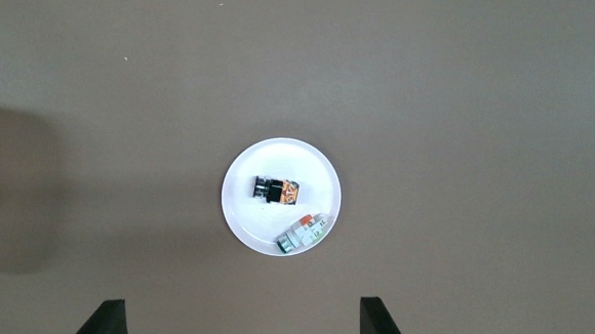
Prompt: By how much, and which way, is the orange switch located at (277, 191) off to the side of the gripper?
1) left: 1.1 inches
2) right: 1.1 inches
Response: 2

